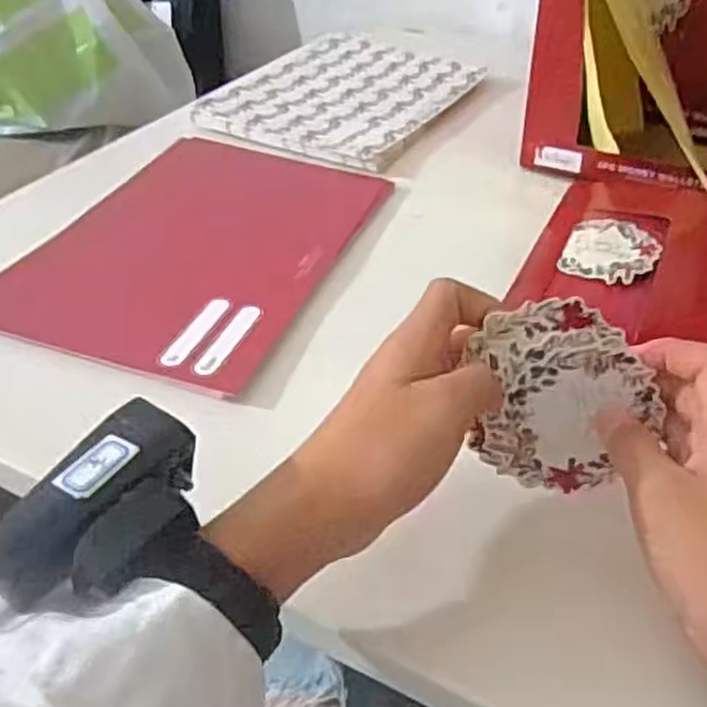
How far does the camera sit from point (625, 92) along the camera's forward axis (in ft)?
1.66

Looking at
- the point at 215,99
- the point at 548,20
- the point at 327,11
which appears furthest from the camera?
the point at 327,11

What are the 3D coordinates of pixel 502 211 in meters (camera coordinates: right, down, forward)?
(0.107, -0.102, 0.548)

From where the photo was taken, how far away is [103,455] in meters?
0.25

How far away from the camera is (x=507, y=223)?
53.2 cm

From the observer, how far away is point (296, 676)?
35.8 centimetres

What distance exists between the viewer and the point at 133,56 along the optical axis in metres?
0.84

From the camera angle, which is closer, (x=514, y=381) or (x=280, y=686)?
(x=514, y=381)

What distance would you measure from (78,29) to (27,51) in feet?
0.19

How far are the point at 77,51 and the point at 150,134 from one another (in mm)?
285

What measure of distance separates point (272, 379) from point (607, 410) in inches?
6.82

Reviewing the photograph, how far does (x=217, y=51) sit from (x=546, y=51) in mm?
600

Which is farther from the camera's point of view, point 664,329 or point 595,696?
point 664,329

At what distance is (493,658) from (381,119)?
0.48 m

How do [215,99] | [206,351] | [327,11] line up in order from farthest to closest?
[327,11] → [215,99] → [206,351]

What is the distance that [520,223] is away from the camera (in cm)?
53.2

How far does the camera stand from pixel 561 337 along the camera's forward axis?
307 mm

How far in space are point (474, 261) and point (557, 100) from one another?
0.576 feet

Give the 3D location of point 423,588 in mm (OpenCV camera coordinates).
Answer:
(29, 98, 322)

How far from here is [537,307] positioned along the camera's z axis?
0.998 feet

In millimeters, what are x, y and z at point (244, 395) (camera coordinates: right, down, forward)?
(-56, 22, 399)

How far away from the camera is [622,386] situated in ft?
1.04

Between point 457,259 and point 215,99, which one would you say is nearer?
point 457,259
